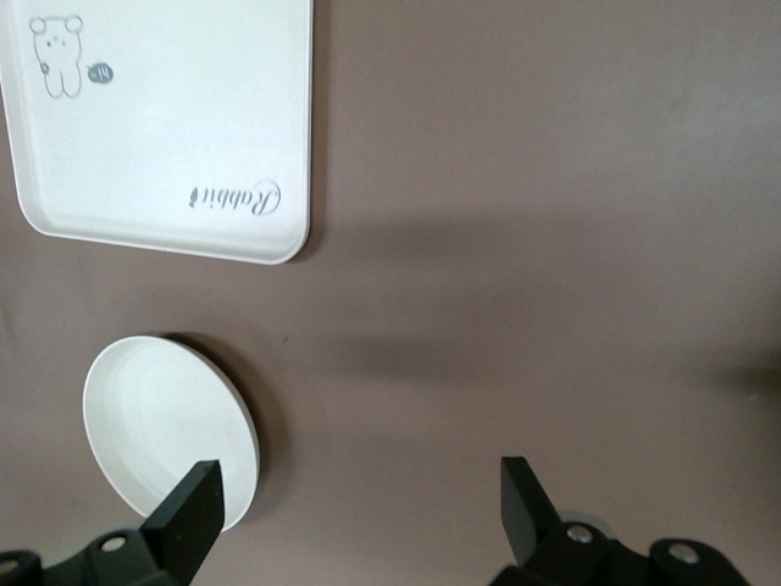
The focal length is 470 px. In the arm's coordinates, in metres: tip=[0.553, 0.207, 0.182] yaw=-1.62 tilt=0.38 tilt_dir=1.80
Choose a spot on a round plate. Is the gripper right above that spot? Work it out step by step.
Round plate: pixel (164, 412)
Going straight down, the gripper lands at: (469, 325)
Offset right in the picture ≈ -0.291 m
Offset up in the picture ≈ -0.111 m
Picture right, in the arm's axes = (cos(yaw), sin(yaw)) = (cos(-1.62), sin(-1.62)) = (-0.049, -0.999)
Picture up, in the arm's axes = (-sin(yaw), cos(yaw)) = (0.999, -0.049)
Move = offset right × picture right + offset up × picture up = -0.291 × (-0.049, -0.999) + (-0.111) × (0.999, -0.049) = (-0.097, 0.296) m
New position = tip + move = (0.553, 0.207) + (-0.097, 0.296) = (0.456, 0.503) m
Length of the move = √((-0.097)² + 0.296²) = 0.311 m
Lined up (within 0.02 m)? 0.311 ≥ 0.02, so no
